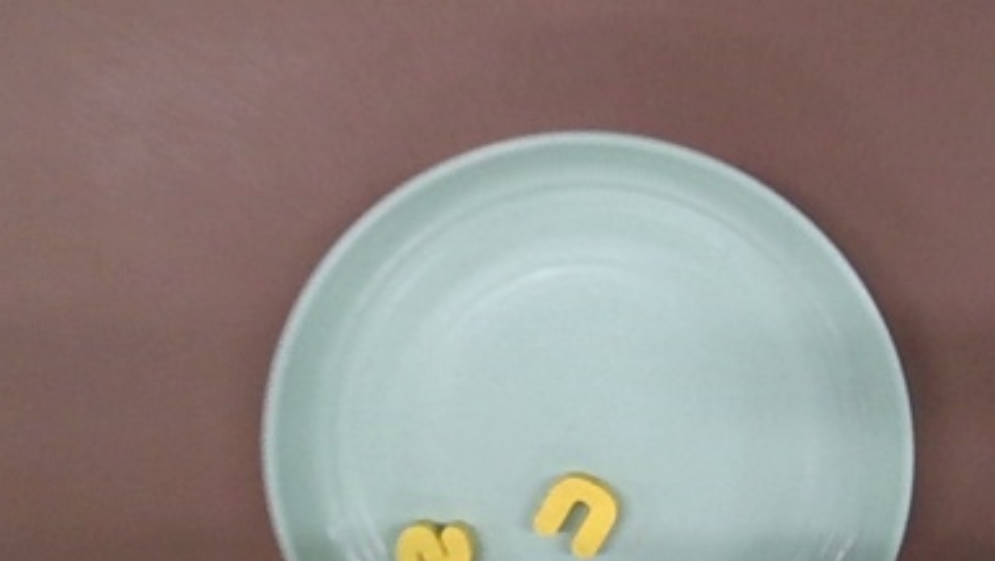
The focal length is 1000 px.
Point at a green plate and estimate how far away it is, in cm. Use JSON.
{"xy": [611, 311], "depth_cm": 32.0}
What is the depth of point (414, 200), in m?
0.300
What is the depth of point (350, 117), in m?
0.321
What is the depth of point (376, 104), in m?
0.320
